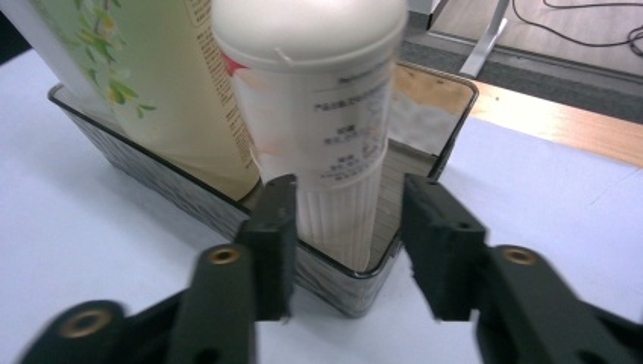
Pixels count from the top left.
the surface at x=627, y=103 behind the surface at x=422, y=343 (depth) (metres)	0.982
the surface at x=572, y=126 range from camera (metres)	0.312
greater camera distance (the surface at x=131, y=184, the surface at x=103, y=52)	surface at x=131, y=184
